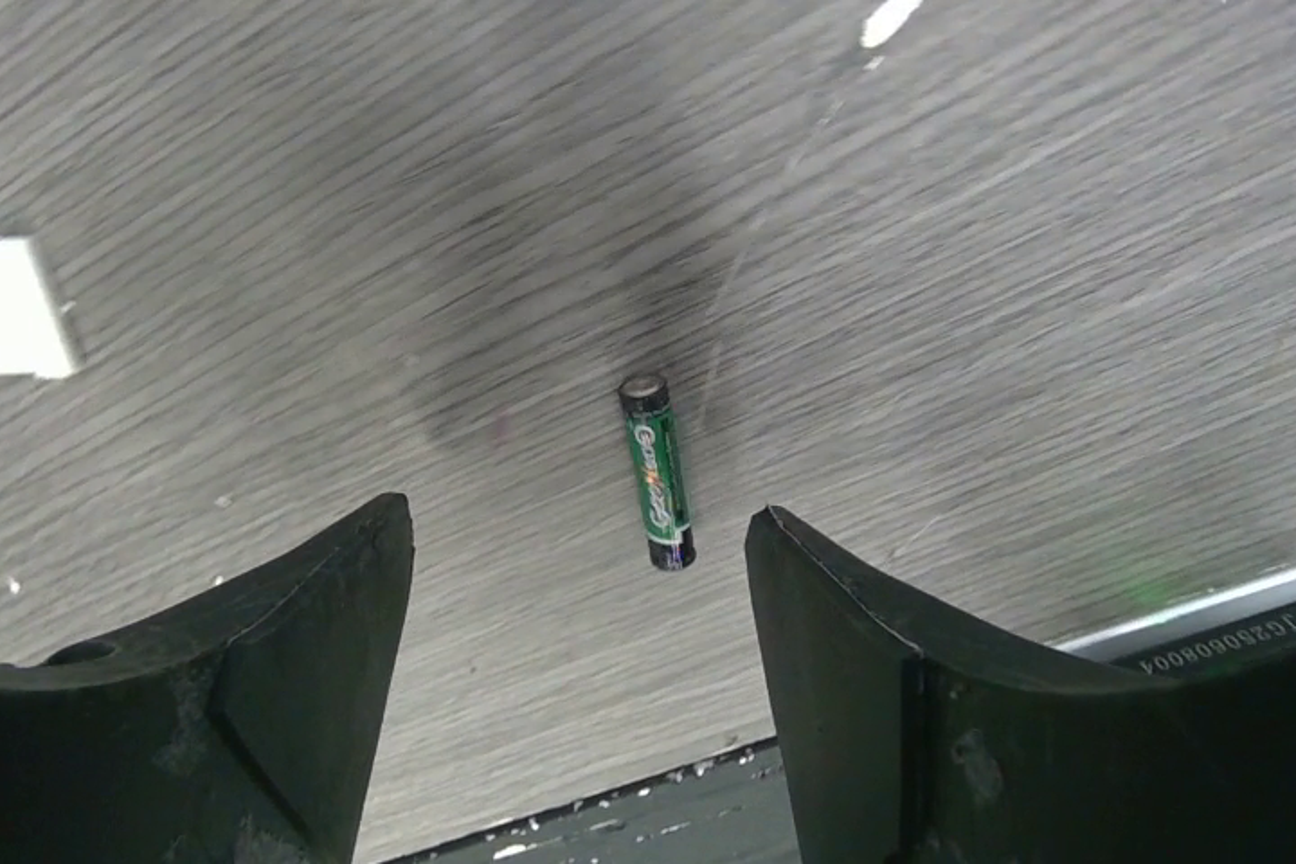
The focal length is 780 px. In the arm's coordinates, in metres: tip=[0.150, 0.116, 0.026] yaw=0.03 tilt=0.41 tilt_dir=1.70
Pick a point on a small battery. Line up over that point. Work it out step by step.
Small battery: at (645, 391)
Spot straight below the gripper: (584, 474)
Error right in the image ≈ 0.012 m
Error up in the image ≈ 0.022 m
Image right, in the arm's axes = (cos(yaw), sin(yaw)) = (cos(0.03), sin(0.03)) = (1.000, 0.030)
Image up, in the arm's axes = (-sin(yaw), cos(yaw)) = (-0.030, 1.000)
Move = error right × image right + error up × image up = 0.012 × (1.000, 0.030) + 0.022 × (-0.030, 1.000) = (0.011, 0.022) m
Goal = tip + move = (0.150, 0.116) + (0.011, 0.022) = (0.161, 0.138) m
Distance to move = √(0.011² + 0.022²) = 0.025 m
Already lined up (within 0.02 m)? 0.025 ≥ 0.02, so no
